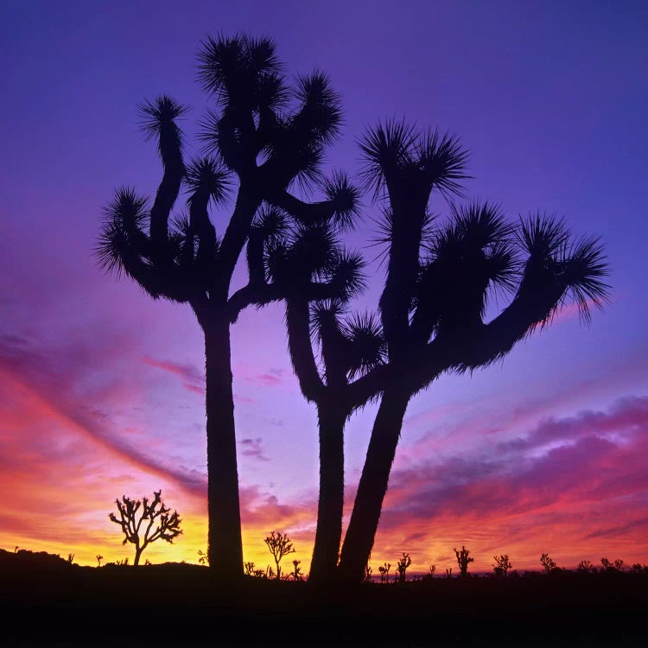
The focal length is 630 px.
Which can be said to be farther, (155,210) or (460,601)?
(155,210)

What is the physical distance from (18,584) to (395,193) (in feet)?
25.7

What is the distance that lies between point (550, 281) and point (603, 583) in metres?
4.34

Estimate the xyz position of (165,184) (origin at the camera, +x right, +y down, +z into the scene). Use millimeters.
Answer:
(-2979, -2622, 11797)

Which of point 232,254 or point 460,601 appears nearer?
point 460,601

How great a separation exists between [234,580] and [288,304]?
466 centimetres

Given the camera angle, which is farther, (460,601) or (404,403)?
(404,403)

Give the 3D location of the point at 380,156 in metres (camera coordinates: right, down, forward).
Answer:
(0.91, -2.70, 10.15)

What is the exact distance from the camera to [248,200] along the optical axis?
11305 millimetres

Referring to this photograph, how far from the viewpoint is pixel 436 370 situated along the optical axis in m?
9.06

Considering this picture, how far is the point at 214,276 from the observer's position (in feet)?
36.2

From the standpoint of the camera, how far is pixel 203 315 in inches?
434

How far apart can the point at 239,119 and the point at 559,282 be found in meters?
6.38

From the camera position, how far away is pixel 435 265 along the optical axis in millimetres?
9477

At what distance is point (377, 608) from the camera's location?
7586 millimetres

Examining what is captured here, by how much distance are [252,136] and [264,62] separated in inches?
67.7

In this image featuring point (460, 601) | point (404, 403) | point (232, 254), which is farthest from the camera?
point (232, 254)

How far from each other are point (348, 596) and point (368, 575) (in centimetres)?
201

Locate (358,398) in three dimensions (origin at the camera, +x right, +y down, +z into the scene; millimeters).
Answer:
(535, 1171, 9836)

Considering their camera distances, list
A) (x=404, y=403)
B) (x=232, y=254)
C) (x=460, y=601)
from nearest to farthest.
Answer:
1. (x=460, y=601)
2. (x=404, y=403)
3. (x=232, y=254)

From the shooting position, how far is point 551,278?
31.4 feet

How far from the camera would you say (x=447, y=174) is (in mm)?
10023

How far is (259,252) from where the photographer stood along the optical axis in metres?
11.7
